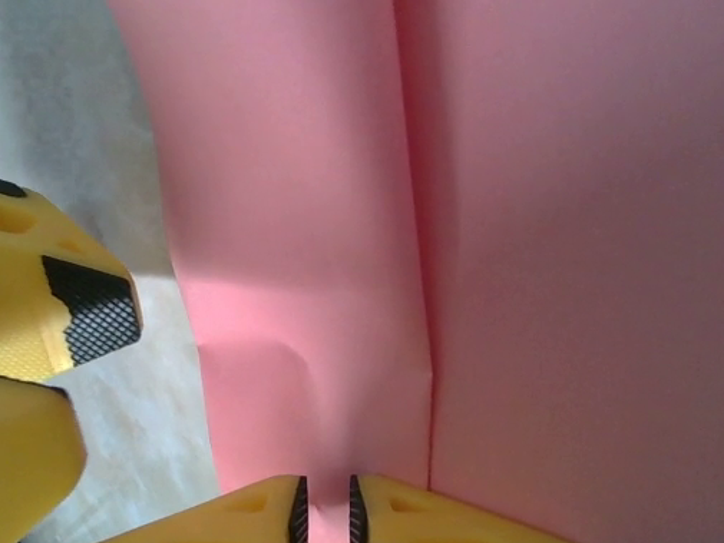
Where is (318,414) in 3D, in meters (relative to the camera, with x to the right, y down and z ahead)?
(-0.007, 0.023, 0.090)

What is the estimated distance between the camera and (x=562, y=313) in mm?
61

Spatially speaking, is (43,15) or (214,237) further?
(43,15)

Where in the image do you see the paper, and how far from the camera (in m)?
(513, 227), 0.062 m

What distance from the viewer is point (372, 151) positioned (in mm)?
70

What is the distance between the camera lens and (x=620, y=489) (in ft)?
0.205

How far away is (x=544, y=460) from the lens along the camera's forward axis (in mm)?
68

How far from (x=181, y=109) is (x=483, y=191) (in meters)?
0.057

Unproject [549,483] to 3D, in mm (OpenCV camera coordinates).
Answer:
(23, 26, 68)

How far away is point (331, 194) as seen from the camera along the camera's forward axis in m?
0.076

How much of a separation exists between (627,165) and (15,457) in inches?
2.96

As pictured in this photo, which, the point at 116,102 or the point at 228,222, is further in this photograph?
the point at 116,102

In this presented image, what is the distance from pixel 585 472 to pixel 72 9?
0.128 metres

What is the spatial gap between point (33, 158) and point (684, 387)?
0.167 metres

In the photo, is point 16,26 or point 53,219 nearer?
point 53,219

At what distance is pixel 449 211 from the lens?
6.6cm

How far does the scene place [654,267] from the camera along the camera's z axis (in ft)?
0.177

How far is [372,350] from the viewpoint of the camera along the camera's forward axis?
0.259 feet
